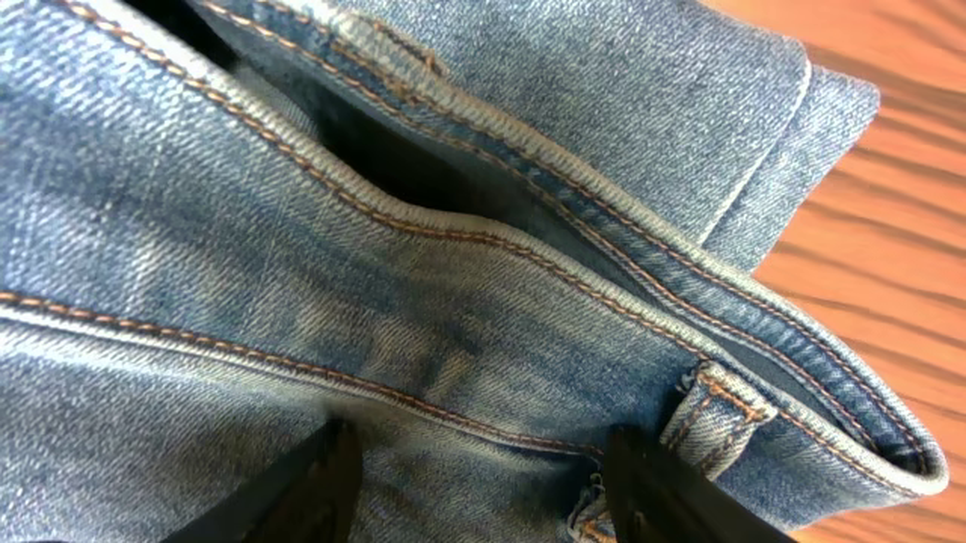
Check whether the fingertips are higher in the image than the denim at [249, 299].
No.

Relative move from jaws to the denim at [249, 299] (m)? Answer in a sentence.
My fingers reach the denim at [249, 299] once I move 0.035 m left, 0.035 m up and 0.005 m back.

